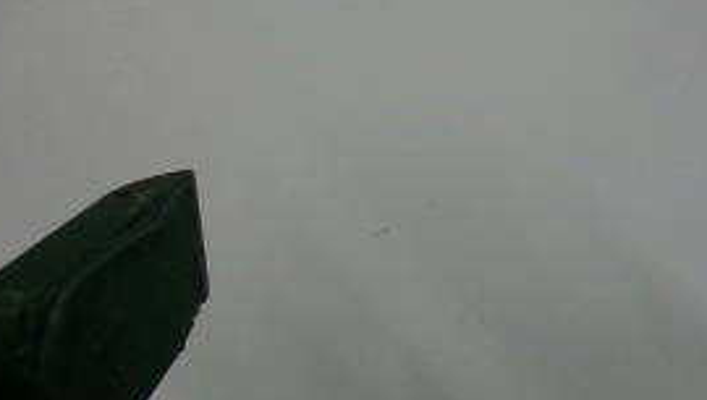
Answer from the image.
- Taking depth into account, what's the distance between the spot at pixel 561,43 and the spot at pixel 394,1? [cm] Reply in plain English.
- About 7.5 cm apart.
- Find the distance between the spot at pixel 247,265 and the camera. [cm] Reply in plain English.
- It's 17.9 cm away.
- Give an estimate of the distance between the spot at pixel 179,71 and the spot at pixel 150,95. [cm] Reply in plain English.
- About 1.5 cm.
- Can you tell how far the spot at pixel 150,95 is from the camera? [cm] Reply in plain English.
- Its depth is about 22.4 cm.
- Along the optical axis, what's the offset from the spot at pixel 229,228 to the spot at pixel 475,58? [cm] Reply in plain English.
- by 3.4 cm
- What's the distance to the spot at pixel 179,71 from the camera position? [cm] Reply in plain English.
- Around 23.0 cm.
